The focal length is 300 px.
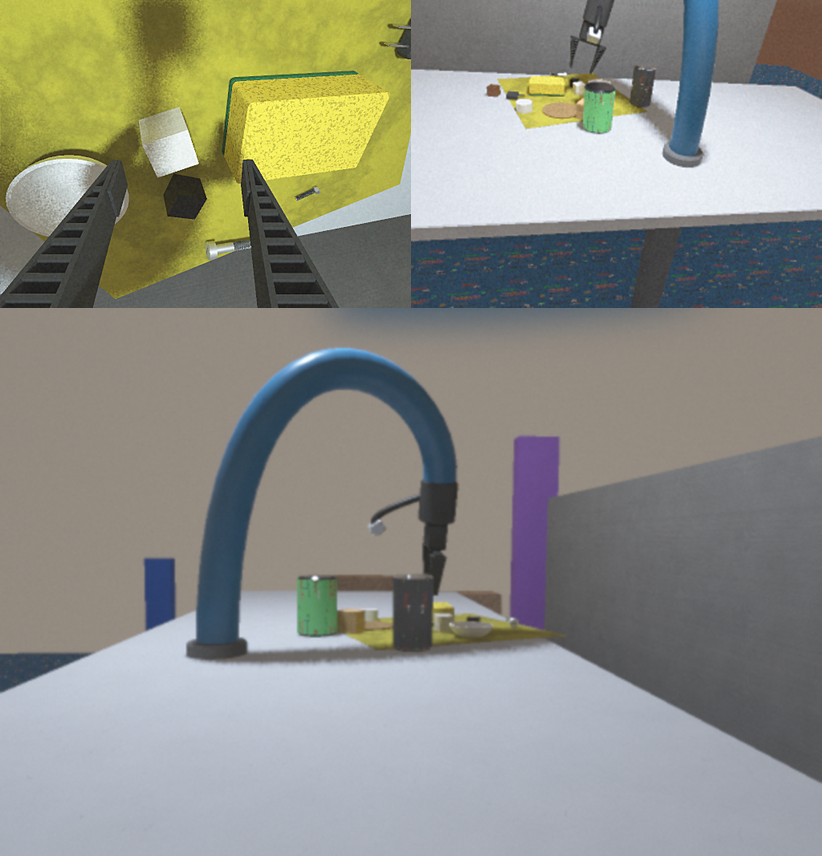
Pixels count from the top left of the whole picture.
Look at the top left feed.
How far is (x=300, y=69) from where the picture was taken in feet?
0.736

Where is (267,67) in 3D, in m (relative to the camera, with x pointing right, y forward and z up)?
(0.045, 0.216, 0.063)

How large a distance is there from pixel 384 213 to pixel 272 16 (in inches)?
12.43

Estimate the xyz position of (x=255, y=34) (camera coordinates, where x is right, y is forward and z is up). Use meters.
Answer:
(0.033, 0.200, 0.079)

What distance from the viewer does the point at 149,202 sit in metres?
0.270

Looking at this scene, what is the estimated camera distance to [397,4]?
0.212 m

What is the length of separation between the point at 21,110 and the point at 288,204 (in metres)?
0.260

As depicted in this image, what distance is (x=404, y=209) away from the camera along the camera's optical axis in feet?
1.292

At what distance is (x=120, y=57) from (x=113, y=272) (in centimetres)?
23.4

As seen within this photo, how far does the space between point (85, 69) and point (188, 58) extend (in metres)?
0.065

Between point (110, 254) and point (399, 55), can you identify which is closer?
point (399, 55)

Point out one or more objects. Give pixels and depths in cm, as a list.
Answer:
- bowl (52, 191): 23.1 cm
- block (184, 197): 24.0 cm
- cube (167, 142): 19.7 cm
- bolt (308, 193): 31.2 cm
- sponge (300, 122): 20.2 cm

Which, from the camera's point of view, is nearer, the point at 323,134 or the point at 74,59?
the point at 74,59

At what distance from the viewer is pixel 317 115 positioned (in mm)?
201

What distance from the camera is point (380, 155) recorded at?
31.1 centimetres

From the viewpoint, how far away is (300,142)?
0.699ft

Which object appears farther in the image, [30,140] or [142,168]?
[142,168]

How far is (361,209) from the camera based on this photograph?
1.203ft
